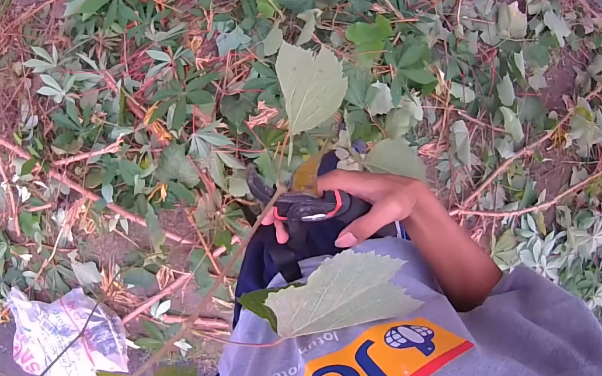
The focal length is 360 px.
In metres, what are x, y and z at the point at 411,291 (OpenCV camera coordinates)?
(0.118, 0.109, 0.354)

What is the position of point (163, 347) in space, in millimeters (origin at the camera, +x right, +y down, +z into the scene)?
(-587, 745, 1431)

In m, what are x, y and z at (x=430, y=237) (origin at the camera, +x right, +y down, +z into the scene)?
(0.144, 0.056, 0.376)

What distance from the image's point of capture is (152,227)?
3.344ft

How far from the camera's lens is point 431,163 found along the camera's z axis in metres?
1.445

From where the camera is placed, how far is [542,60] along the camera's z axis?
1.280 meters

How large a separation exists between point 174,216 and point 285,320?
1232 millimetres

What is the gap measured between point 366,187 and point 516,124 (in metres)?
1.273

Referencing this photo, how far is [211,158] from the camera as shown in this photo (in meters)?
1.286

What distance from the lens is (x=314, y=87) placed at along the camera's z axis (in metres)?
0.301

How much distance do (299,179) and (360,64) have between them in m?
1.095

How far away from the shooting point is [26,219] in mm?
1295

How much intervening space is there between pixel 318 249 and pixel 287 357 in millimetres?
132

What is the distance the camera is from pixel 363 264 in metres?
0.230

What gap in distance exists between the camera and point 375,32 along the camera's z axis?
1.189 metres

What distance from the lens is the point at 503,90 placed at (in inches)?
49.35
